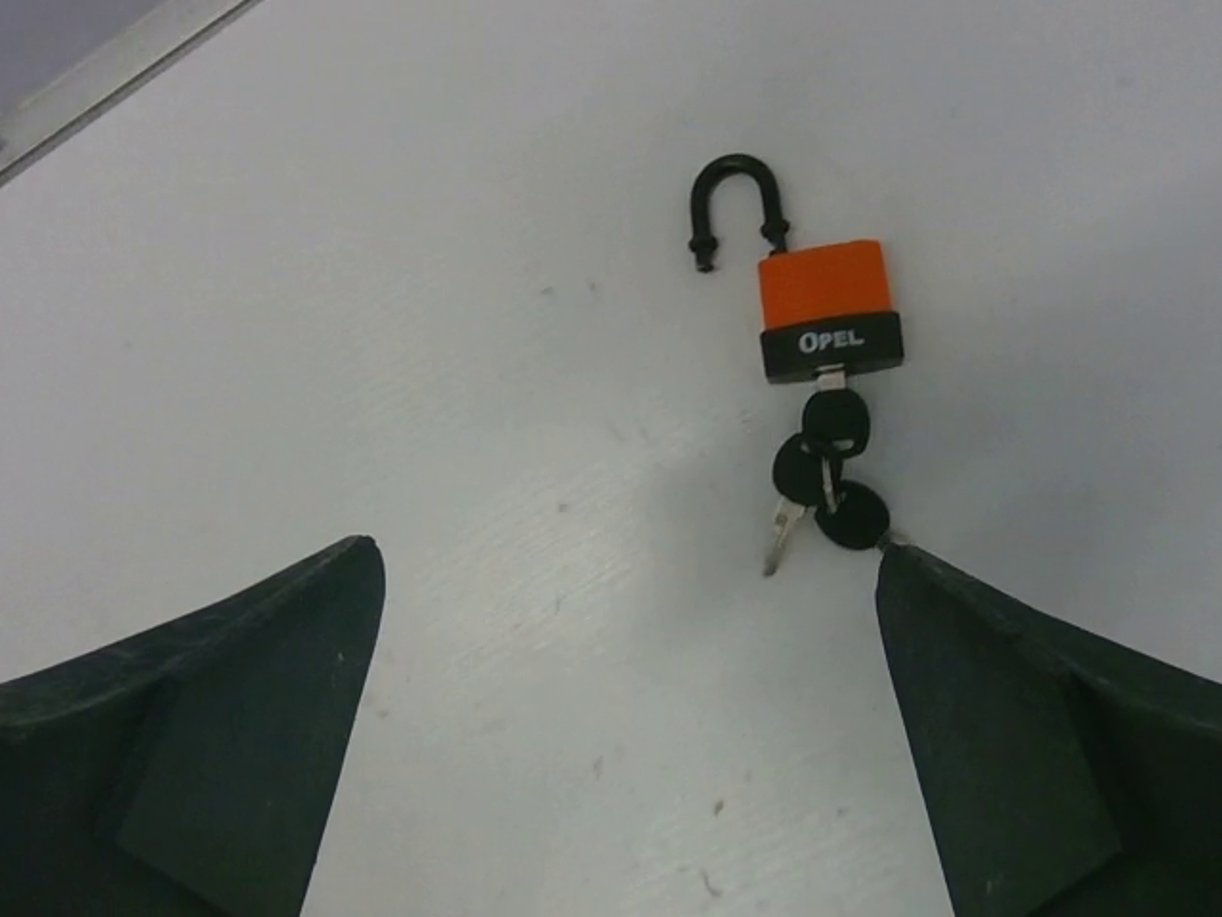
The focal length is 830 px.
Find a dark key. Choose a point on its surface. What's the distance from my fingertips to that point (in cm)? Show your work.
Where the fingertips would meet: pixel (628, 559), depth ≈ 14.9 cm
Dark key: pixel (856, 524), depth ≈ 28.5 cm
Forward = object depth − fingertip depth = 28.5 − 14.9 = 13.6 cm
Right of the fingertips ≈ 7.6 cm
Down from the fingertips ≈ 0.5 cm
Total distance = √(forward² + right² + down²) = √(13.6² + 7.6² + 0.5²) = 15.6 cm
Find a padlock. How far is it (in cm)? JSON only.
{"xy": [833, 333], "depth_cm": 26.9}
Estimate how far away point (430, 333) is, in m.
0.32
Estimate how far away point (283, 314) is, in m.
0.33
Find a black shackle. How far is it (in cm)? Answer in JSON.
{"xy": [737, 163], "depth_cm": 29.3}
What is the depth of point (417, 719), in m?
0.32
